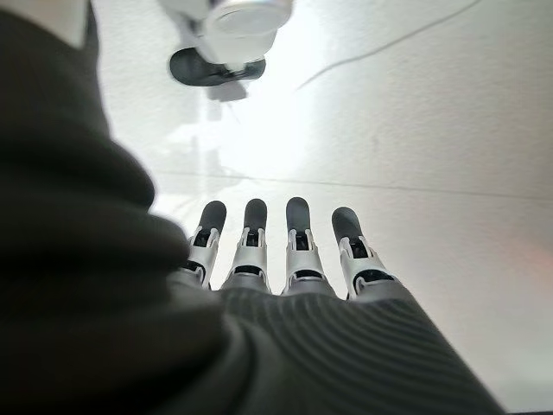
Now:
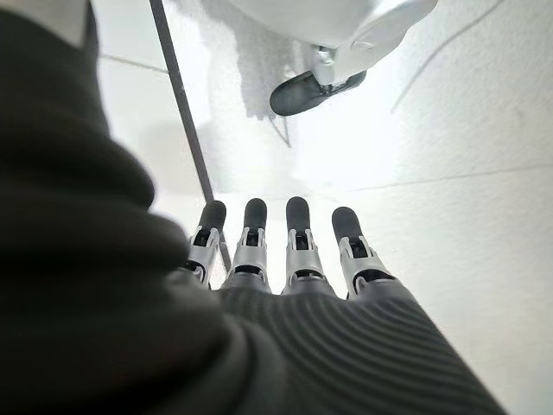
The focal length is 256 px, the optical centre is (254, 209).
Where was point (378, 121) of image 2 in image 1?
[269, 117]
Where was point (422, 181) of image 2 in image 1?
[296, 181]
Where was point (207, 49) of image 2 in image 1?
out of view
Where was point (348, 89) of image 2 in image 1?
[249, 78]
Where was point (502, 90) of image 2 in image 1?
[367, 118]
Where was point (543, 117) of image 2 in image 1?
[391, 148]
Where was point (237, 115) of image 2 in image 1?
[132, 68]
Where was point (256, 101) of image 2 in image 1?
[156, 60]
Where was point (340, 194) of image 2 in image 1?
[227, 178]
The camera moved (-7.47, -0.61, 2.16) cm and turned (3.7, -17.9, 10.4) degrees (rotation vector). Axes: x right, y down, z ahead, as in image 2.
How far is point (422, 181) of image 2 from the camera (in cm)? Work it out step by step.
Same point in image 1: (296, 181)
Lens distortion: small
Without the rotation = (296, 181) rotated by (-3.7, 17.9, -10.4) degrees = (380, 180)
Shift in x = 380 − 422 = -42 px
Pixels from centre = 380 − 254 = 126 px
Depth = (focal length × move right − pixels from centre × move ahead) ÷ shift = (256 × (-7.47) − 126 × 2.16) ÷ (-42) = (-1912.32 − 272.16) ÷ (-42) = -2184.48 ÷ (-42) = 52.0 cm
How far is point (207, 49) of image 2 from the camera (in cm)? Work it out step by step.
Same point in image 1: out of view, so can't triangulate
Depth by eye ≈ 50.6 cm
